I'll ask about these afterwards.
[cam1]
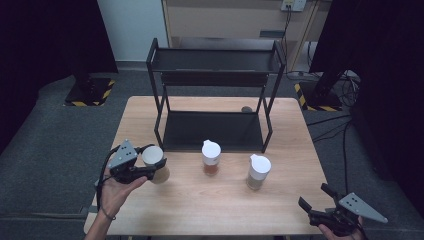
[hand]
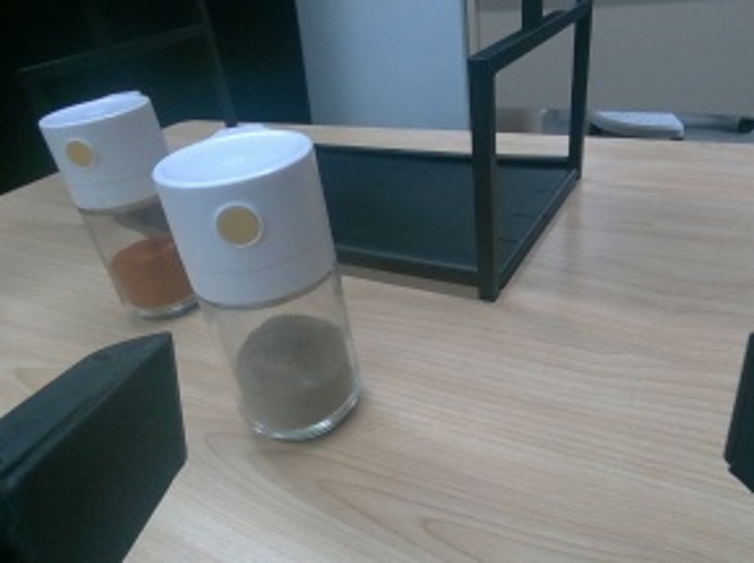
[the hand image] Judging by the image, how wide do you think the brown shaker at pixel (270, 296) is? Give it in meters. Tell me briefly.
Roughly 0.06m.
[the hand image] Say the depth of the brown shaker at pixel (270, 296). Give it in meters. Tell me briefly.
About 0.25m from the camera.
